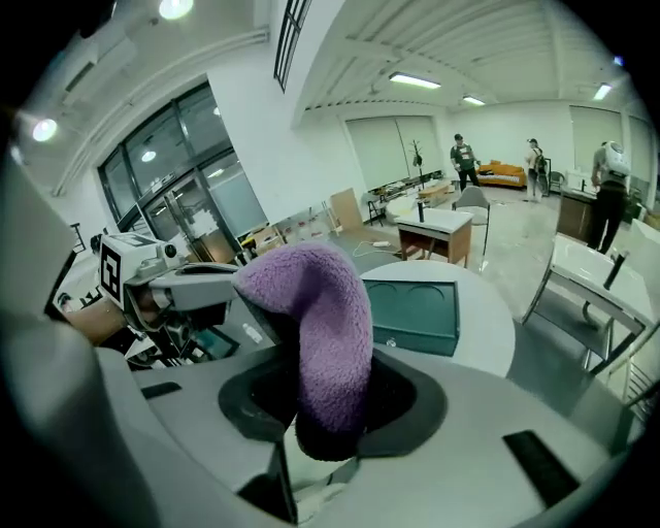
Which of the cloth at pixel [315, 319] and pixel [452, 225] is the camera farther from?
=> pixel [452, 225]
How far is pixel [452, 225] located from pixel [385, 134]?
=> roughly 406.8 centimetres
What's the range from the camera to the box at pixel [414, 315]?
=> roughly 28.2 centimetres
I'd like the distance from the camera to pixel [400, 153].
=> roughly 368.9 centimetres
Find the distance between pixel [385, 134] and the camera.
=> roughly 335.9 centimetres
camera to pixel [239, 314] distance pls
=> roughly 191.9 centimetres
